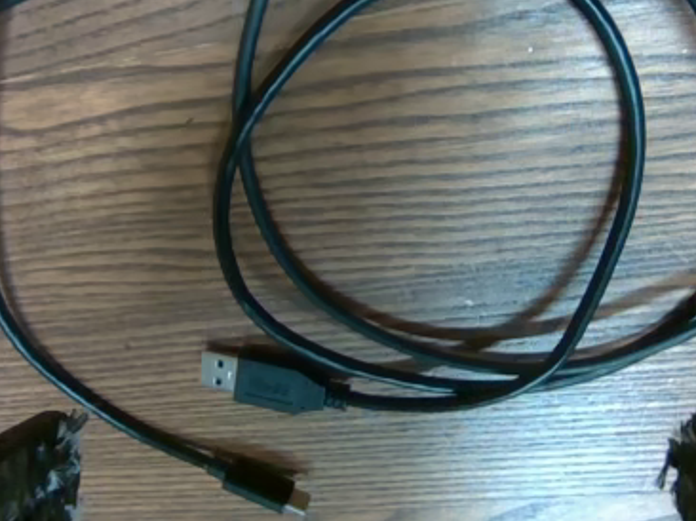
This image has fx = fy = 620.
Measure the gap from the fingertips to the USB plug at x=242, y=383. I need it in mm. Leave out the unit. 110
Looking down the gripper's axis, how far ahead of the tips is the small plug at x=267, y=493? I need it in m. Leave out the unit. 0.079
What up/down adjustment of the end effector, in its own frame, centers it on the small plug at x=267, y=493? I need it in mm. down 100
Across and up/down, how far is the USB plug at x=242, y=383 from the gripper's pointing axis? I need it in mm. left 45 and down 56
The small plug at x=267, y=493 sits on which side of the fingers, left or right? left
